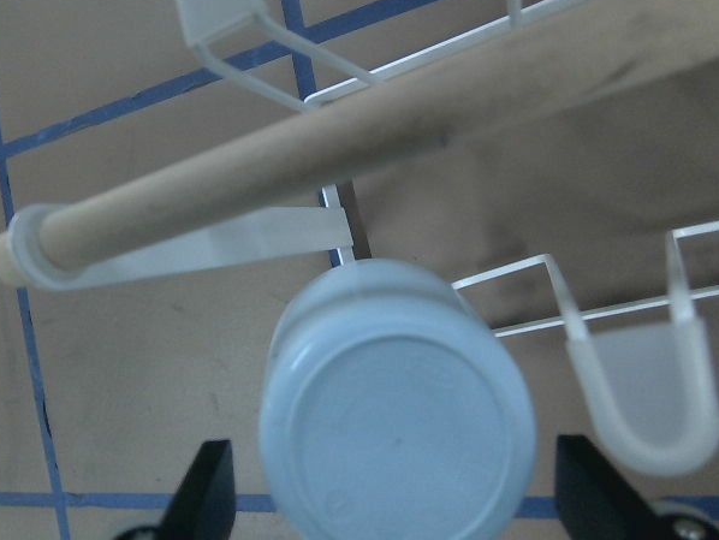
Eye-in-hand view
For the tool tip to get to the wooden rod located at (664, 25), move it 29 millimeters right, 96 millimeters up and 80 millimeters back.
